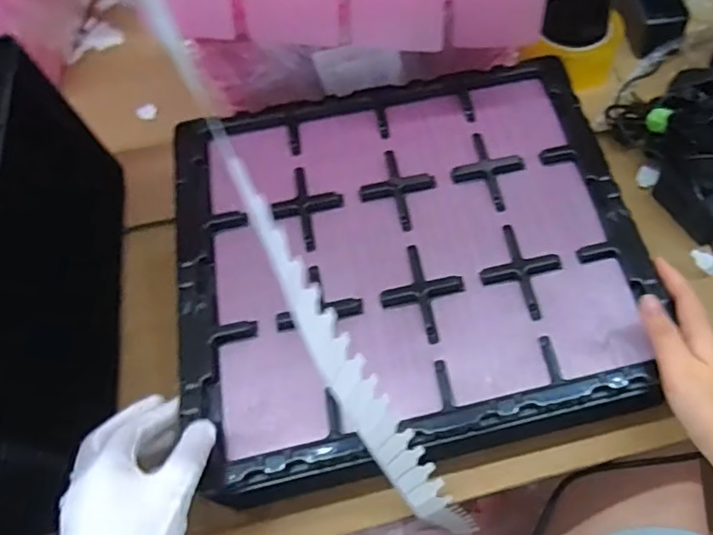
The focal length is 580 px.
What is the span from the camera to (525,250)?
467mm

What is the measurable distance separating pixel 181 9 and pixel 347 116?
15.7cm

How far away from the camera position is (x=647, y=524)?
1.656ft

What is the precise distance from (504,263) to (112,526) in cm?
31.5

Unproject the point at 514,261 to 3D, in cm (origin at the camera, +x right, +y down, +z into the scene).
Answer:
(13.0, -0.5, 46.0)

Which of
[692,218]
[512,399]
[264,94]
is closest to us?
[512,399]

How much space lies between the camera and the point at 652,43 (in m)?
0.634

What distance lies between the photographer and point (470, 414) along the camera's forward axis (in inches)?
15.71

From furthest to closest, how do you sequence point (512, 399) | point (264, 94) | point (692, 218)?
1. point (264, 94)
2. point (692, 218)
3. point (512, 399)

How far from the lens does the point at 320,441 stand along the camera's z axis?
41.2 cm

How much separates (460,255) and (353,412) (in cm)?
18.0

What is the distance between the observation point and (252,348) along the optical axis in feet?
1.526

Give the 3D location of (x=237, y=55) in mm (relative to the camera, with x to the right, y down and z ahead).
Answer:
(-106, -200, 595)

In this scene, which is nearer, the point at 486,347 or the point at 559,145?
the point at 486,347

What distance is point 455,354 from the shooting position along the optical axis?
0.431 meters

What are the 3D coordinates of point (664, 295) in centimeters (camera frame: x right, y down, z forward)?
(23.8, 2.1, 41.3)

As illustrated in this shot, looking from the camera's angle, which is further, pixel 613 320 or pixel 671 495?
pixel 671 495

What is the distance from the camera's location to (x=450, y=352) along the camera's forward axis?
0.432 metres

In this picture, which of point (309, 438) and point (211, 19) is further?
point (211, 19)

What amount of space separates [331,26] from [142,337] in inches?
12.29

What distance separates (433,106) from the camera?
1.859 ft

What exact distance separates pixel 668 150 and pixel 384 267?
0.962 feet

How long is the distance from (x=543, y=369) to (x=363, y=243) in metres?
0.184
